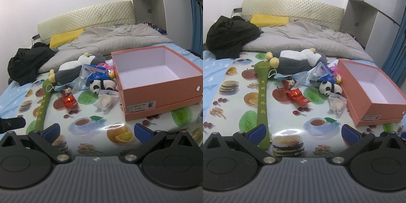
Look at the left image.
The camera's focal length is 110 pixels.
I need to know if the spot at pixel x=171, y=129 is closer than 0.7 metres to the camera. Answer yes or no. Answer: Yes.
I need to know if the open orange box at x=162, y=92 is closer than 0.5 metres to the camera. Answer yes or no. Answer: Yes.
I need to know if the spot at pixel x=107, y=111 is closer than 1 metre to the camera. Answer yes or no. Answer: Yes.
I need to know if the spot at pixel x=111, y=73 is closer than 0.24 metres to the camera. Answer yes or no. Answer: No.
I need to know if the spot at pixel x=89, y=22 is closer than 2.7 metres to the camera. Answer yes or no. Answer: Yes.
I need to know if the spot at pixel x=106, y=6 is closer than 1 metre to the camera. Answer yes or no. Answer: No.
